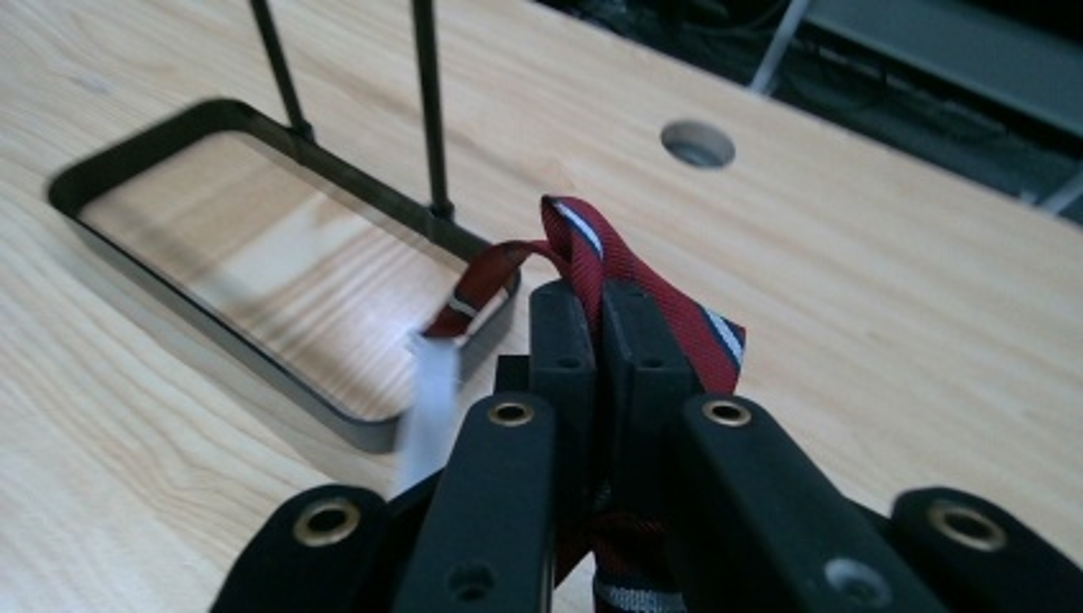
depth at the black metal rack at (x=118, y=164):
0.262 m
